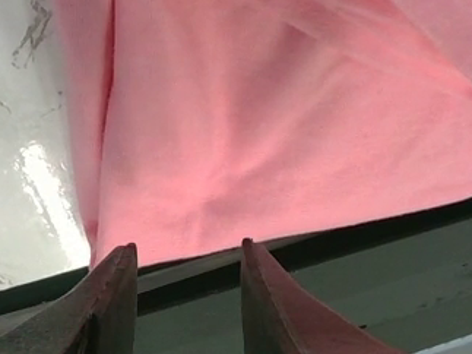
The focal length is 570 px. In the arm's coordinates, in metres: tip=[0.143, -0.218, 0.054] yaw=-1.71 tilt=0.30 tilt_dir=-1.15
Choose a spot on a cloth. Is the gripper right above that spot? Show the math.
Cloth: at (325, 31)
Spot straight below the gripper: (158, 178)
Gap right in the image ≈ 0.043 m
Gap up in the image ≈ 0.045 m
Image right, in the arm's axes = (cos(yaw), sin(yaw)) = (cos(-1.71), sin(-1.71)) = (-0.139, -0.990)
Image up, in the arm's axes = (-sin(yaw), cos(yaw)) = (0.990, -0.139)
Move = gap right × image right + gap up × image up = 0.043 × (-0.139, -0.990) + 0.045 × (0.990, -0.139) = (0.039, -0.049) m
New position = tip + move = (0.143, -0.218) + (0.039, -0.049) = (0.182, -0.267) m
Length of the move = √(0.039² + (-0.049)²) = 0.063 m
Lined up (within 0.02 m)? 0.063 ≥ 0.02, so no
